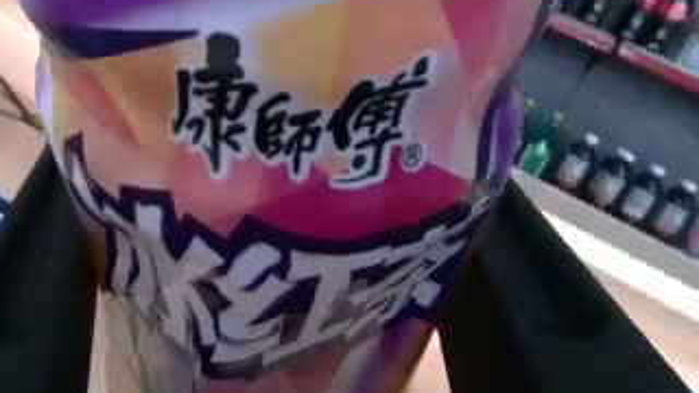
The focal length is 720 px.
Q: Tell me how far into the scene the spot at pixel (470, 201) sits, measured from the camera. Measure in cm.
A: 8.5 cm.
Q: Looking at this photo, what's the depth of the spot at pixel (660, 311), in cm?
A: 62.0 cm.
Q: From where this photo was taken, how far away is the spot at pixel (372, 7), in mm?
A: 64 mm.
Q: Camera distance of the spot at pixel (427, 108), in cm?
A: 7.3 cm.
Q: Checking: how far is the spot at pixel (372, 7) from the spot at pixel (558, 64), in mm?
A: 2048 mm.
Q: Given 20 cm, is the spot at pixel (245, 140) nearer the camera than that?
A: Yep.
